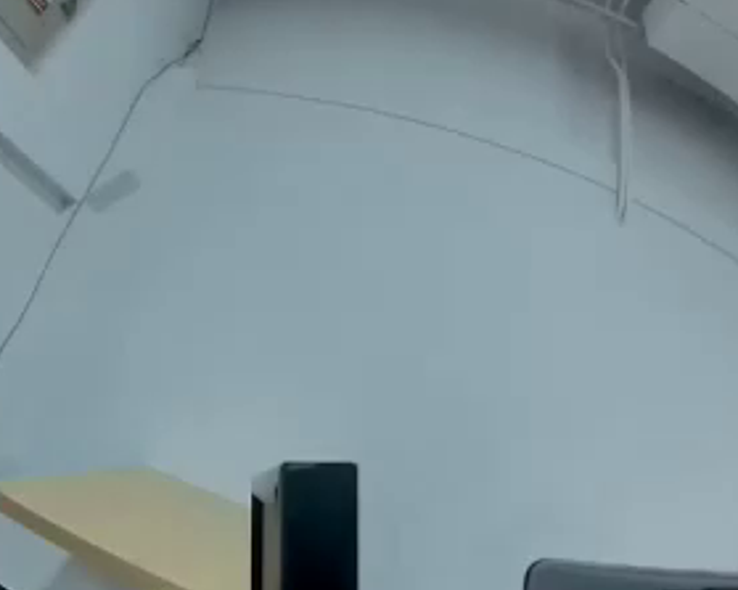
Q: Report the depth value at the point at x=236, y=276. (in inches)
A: approximately 46.7 in
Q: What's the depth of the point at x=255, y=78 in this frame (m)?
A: approximately 1.472 m
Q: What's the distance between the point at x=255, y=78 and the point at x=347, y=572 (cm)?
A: approximately 171.4 cm
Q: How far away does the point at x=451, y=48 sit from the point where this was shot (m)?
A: approximately 1.554 m
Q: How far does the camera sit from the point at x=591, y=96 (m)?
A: approximately 1.534 m
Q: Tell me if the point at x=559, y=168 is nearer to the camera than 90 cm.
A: nope
